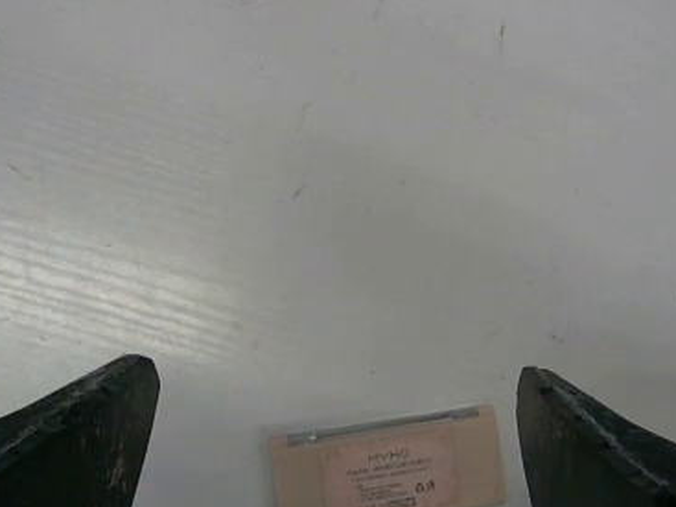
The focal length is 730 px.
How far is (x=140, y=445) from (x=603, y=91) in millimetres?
317

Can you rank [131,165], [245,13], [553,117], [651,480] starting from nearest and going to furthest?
[651,480]
[131,165]
[245,13]
[553,117]

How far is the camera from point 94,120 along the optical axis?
31.3 centimetres

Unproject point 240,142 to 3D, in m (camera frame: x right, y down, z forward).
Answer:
(-0.043, -0.049, 0.327)

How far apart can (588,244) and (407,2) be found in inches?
5.85

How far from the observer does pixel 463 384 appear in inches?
13.14

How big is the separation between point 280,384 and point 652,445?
0.231 m

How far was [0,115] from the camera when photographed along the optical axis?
12.00 inches

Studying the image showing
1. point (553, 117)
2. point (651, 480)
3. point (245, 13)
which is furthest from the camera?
point (553, 117)

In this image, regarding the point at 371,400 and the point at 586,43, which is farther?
the point at 586,43

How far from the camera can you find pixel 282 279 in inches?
12.67

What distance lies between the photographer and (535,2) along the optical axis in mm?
375

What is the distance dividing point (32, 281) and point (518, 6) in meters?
0.267

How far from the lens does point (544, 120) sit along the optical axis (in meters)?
0.366

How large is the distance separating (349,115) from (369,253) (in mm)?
65

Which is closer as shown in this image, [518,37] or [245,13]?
[245,13]

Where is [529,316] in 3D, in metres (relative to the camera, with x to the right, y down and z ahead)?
(0.093, 0.031, 0.347)

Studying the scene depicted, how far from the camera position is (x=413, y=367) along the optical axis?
0.330 metres

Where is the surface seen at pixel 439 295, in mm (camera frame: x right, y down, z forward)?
(48, 20, 338)

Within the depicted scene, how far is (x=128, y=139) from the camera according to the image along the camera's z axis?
0.316 metres

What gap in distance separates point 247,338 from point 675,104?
25.9cm

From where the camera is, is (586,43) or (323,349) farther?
(586,43)

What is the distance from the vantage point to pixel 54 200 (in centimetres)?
30.5
